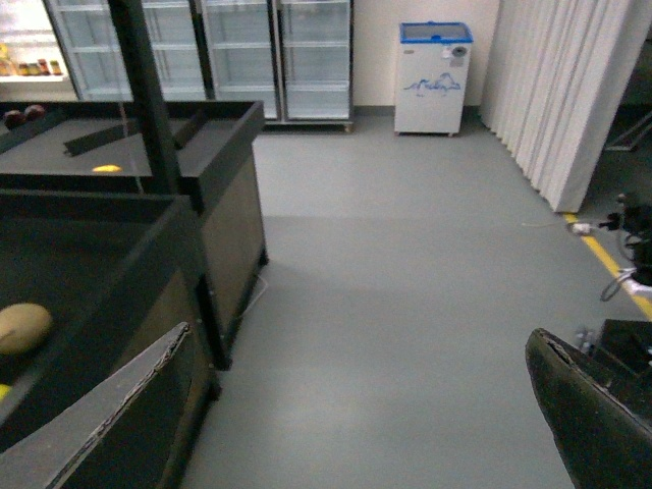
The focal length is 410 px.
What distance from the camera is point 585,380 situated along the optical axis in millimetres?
79

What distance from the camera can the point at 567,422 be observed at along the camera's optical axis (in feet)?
0.276

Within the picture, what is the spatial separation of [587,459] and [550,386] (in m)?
0.015

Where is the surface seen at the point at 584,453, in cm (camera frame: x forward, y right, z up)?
(8.0, 5.1, -4.1)

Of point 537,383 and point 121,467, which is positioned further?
point 537,383

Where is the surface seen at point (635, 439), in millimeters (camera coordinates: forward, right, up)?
(68, 53, -32)

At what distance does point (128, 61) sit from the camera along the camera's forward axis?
32.96 inches

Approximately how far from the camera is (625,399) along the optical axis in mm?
72

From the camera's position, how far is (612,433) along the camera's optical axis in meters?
0.073

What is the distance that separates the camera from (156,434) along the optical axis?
0.269ft

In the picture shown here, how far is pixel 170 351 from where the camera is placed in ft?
0.282

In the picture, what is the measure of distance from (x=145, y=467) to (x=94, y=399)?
0.060 ft

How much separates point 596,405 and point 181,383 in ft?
0.280

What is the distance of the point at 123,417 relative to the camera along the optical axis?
0.071 meters

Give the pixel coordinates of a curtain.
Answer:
(550, 92)

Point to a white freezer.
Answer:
(433, 76)

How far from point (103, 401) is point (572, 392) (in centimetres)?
9.1

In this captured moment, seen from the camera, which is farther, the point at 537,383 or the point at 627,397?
the point at 537,383
